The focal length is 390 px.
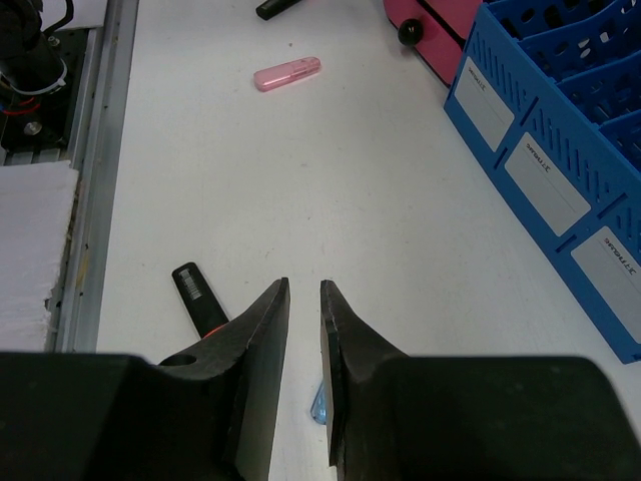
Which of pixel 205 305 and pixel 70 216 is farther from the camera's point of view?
pixel 70 216

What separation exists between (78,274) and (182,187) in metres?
0.132

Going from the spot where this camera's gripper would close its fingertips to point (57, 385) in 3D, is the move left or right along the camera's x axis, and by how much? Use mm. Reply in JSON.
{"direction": "left", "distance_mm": 16}

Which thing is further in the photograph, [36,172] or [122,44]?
[122,44]

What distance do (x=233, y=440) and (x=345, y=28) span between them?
572 mm

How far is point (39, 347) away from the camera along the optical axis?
0.339 meters

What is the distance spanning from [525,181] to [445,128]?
0.397 ft

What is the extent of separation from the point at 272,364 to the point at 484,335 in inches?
11.12

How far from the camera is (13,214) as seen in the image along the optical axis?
1.308 feet

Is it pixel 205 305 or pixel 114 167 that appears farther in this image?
pixel 114 167

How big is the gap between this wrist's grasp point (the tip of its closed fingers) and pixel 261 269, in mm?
228

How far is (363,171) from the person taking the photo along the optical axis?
422 millimetres

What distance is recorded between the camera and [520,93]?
336mm

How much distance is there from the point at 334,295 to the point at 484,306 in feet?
0.887

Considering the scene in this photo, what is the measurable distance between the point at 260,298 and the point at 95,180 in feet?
1.306

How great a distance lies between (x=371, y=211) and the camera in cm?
39.9

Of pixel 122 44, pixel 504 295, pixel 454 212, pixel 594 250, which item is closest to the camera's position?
pixel 594 250

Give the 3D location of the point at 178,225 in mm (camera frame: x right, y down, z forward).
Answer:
(-143, -21, 393)

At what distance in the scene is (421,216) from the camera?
15.60 inches

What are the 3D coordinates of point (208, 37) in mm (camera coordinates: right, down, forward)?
(-151, -281, 524)

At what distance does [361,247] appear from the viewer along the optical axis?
1.252 feet

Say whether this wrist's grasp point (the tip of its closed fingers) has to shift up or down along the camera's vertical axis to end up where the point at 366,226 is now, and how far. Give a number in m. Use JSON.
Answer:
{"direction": "up", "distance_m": 0.036}

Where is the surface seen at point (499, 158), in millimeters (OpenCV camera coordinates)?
(179, -88, 391)

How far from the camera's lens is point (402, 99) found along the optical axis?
47.0cm

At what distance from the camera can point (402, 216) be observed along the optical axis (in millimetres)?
396

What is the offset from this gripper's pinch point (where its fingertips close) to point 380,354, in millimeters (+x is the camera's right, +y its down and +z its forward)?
(18, 5, -69)

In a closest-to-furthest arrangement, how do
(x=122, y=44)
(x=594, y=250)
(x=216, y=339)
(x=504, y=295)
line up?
1. (x=216, y=339)
2. (x=594, y=250)
3. (x=504, y=295)
4. (x=122, y=44)
